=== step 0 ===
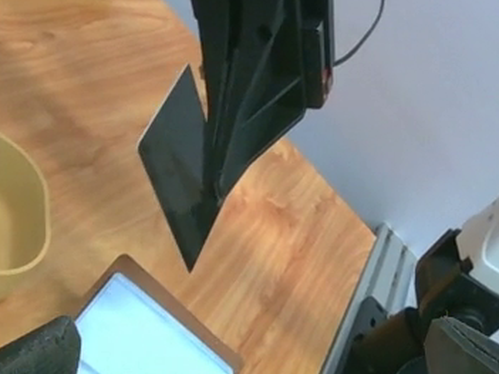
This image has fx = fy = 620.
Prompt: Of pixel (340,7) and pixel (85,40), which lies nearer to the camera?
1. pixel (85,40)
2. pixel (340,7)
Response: 1

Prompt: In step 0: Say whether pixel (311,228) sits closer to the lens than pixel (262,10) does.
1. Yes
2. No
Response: 2

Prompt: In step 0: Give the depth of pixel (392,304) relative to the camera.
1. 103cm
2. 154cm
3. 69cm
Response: 3

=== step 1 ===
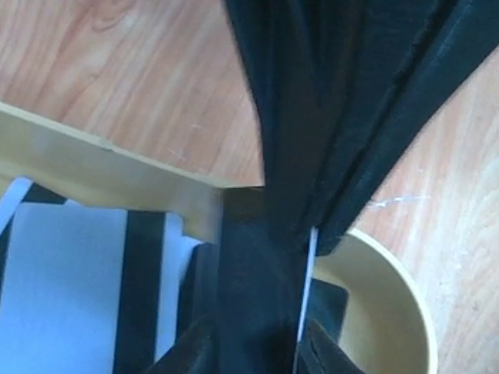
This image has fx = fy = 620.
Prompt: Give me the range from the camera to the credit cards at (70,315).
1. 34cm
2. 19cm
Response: 2

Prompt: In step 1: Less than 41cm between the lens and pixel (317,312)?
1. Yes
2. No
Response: 1

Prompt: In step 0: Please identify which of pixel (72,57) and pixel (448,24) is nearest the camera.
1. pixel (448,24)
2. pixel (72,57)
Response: 2

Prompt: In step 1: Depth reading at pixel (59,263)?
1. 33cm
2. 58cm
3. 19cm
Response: 3

